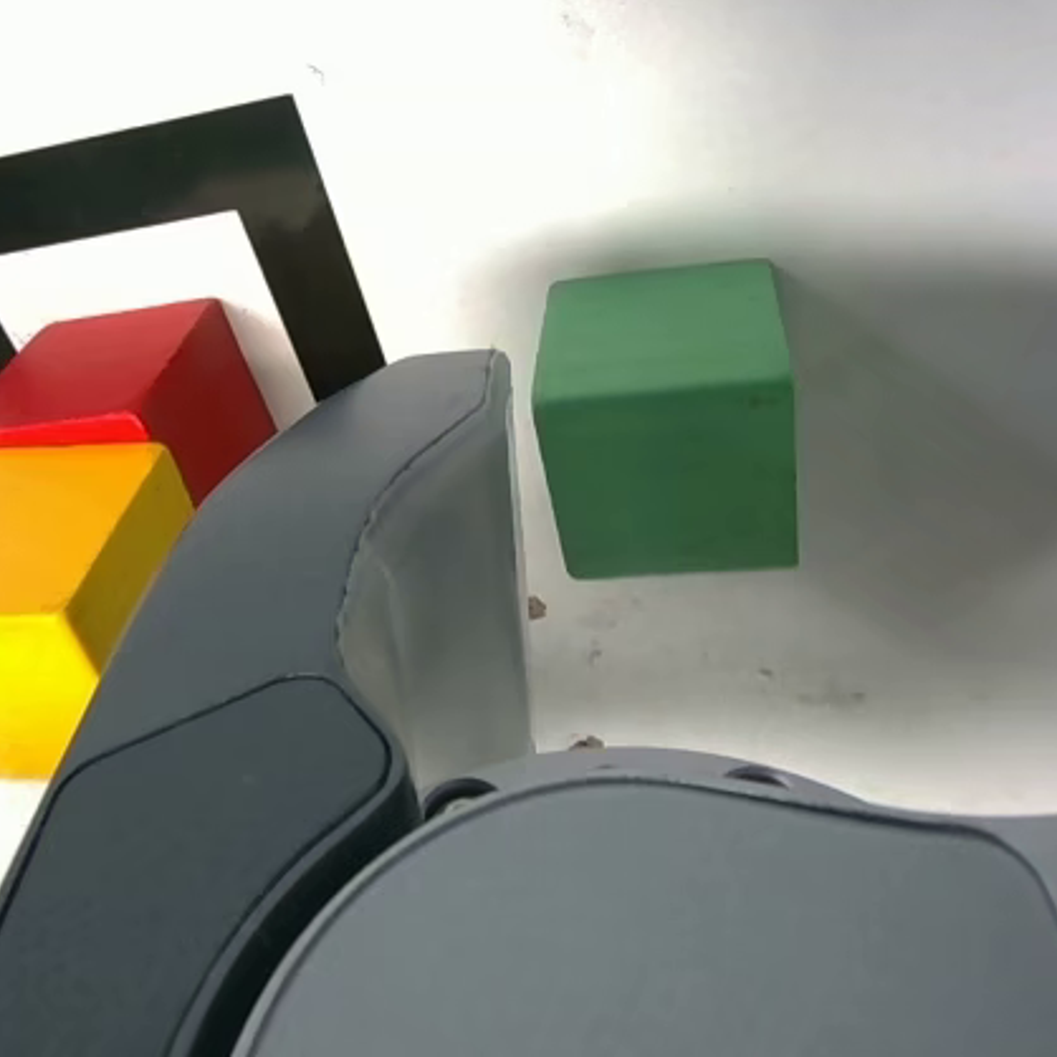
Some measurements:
Input: Which horizontal direction does the green cube at pixel [666, 367] take toward the black strip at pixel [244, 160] in this image, right or left?
(A) right
(B) left
Output: (B)
Input: Which side is the green cube at pixel [666, 367] on compared to the red cube at pixel [160, 372] in the image, right or left?
(A) left
(B) right
Output: (B)
Input: Based on the photo, is the green cube at pixel [666, 367] too wide to grip with fingers that open to 1.6cm?
(A) Yes
(B) No
Output: (A)
Input: Moving the green cube at pixel [666, 367] toward the black strip: up or down, as seen in the picture?
(A) up
(B) down
Output: (A)
